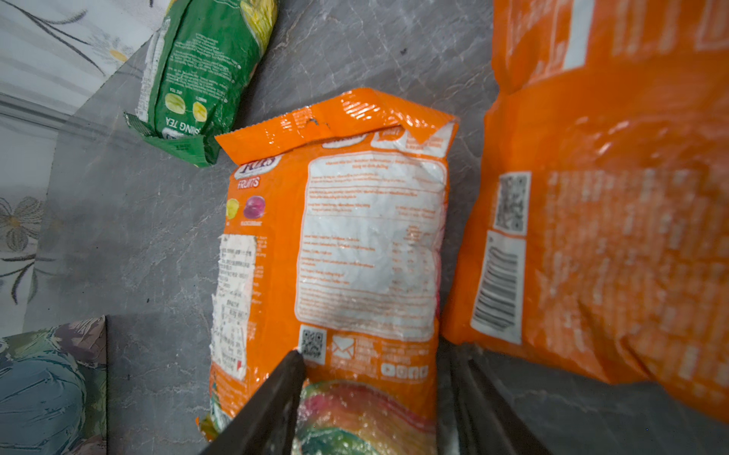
* **the orange packet @ (355, 236) distance from lens:** 95 millimetres
* **distance from camera to the point at (321, 107):** 112 millimetres
* **farthest of the point at (179, 306) and the point at (655, 172):** the point at (179, 306)
